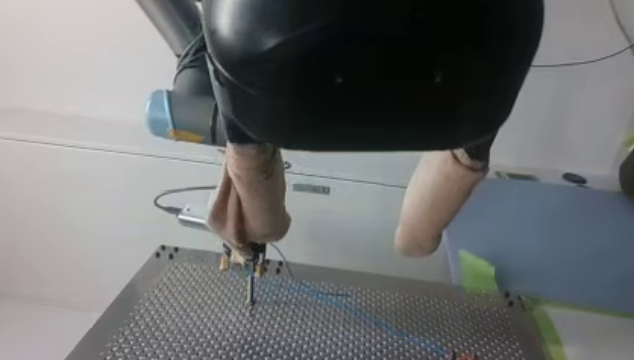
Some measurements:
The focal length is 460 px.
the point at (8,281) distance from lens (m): 1.750
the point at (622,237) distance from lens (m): 1.204
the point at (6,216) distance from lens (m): 1.622
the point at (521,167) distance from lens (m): 1.576
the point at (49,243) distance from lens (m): 1.648
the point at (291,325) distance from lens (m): 0.852
